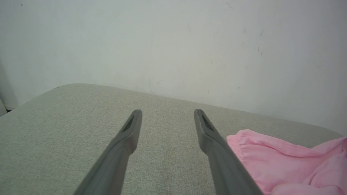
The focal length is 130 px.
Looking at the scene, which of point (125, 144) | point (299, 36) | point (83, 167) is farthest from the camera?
point (299, 36)

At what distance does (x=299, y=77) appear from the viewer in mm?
541

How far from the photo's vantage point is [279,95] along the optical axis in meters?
0.586

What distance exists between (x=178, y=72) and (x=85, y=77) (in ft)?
1.384

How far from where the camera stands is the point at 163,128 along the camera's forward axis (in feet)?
0.947

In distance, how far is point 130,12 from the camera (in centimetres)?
46.8

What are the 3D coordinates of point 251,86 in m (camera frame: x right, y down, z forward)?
(0.344, -0.032, 0.574)

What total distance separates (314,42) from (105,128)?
0.757 metres

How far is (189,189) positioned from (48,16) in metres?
0.719

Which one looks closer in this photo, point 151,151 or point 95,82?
point 151,151

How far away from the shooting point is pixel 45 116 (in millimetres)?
274

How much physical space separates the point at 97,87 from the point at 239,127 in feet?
1.457

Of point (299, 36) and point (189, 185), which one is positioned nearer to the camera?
point (189, 185)

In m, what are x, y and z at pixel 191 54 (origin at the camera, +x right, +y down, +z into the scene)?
(0.077, -0.157, 0.526)

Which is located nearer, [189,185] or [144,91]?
[189,185]

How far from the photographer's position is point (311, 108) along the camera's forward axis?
23.94 inches

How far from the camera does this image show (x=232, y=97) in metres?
0.604

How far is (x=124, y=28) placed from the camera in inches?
19.43

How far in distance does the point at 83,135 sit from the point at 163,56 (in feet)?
1.292

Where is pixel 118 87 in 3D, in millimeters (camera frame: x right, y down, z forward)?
(-241, -31, 608)

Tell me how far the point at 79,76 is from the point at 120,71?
19.4cm

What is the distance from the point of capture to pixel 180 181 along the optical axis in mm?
194

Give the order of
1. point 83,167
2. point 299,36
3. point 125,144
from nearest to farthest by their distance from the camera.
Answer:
point 125,144 < point 83,167 < point 299,36
